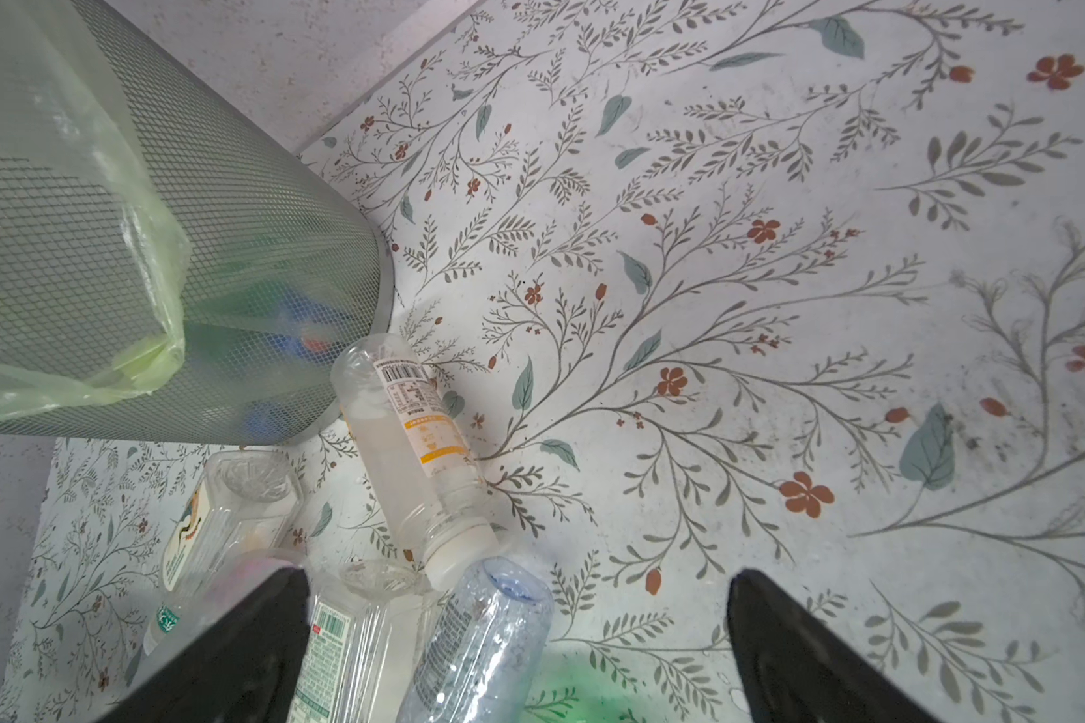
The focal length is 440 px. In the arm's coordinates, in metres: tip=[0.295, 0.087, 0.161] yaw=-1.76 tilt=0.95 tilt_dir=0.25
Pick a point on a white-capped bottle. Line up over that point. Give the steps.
White-capped bottle: pixel (427, 479)
Where the gripper would land: (670, 555)
Offset right in the image: about -0.109 m
Offset up in the image: about 0.034 m
Image right, in the arm's axes = (cos(yaw), sin(yaw)) = (cos(-1.76), sin(-1.76)) = (-0.188, -0.982)
Image up, in the arm's axes = (-sin(yaw), cos(yaw)) = (0.982, -0.188)
Move = offset right * image right + offset up * image up = -0.109 * (-0.188, -0.982) + 0.034 * (0.982, -0.188) = (0.054, 0.101) m
Goal = tip + move = (0.295, 0.087) + (0.054, 0.101) = (0.349, 0.188) m
Length of the move = sqrt(0.054^2 + 0.101^2) = 0.115 m
Already lined up (within 0.02 m)? 0.115 >= 0.02, so no
